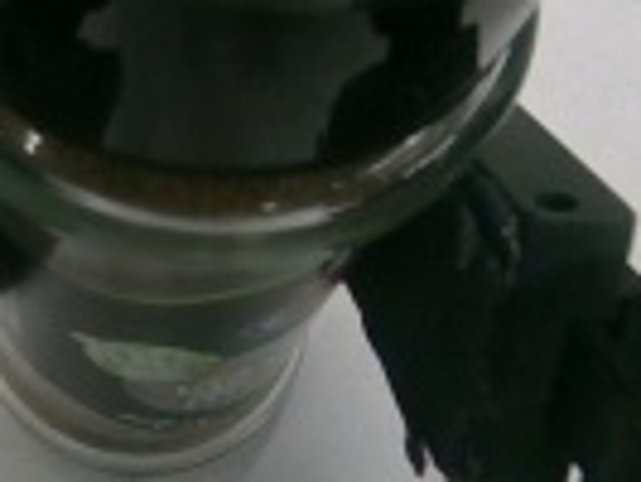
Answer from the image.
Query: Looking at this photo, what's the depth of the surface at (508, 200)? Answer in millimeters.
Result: 78mm
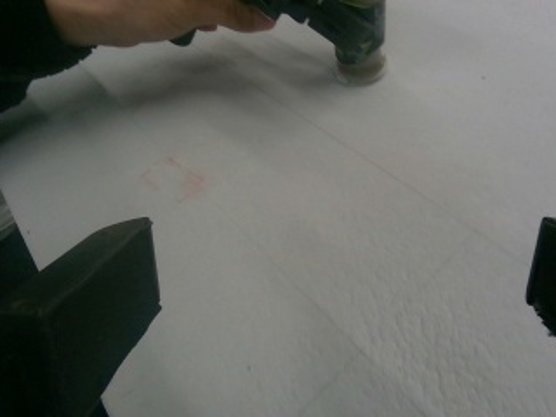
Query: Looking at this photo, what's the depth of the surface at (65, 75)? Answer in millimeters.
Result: 377mm
